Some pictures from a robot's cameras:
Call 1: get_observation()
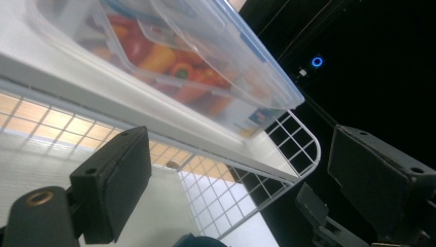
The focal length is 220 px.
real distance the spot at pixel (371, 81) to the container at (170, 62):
1320 millimetres.
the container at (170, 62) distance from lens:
127 millimetres.
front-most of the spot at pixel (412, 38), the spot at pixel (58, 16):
The spot at pixel (58, 16).
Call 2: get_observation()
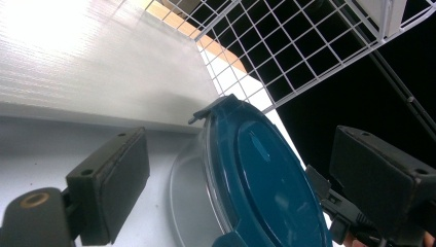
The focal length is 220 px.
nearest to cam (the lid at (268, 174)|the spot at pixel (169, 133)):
The lid at (268, 174).
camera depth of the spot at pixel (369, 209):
74 millimetres.
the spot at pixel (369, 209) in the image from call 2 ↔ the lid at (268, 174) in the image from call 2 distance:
85 millimetres.
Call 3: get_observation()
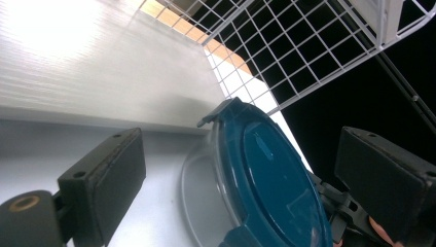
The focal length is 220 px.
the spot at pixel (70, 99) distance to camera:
133 millimetres.
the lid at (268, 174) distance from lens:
163 millimetres.
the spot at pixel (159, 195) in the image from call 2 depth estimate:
156 millimetres.
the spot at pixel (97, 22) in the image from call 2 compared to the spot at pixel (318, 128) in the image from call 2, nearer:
The spot at pixel (97, 22) in the image from call 2.
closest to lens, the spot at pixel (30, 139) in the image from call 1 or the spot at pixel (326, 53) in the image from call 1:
The spot at pixel (30, 139) in the image from call 1.
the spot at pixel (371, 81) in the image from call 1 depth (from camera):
1147 millimetres.
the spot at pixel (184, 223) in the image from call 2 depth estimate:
153 millimetres.
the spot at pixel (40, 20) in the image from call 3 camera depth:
146 millimetres.
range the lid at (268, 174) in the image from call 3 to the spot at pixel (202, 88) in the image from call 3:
148 millimetres.
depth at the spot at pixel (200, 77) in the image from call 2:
277 millimetres.
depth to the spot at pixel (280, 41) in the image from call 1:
1310 millimetres.
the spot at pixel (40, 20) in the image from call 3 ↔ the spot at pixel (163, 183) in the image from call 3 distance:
138 millimetres.
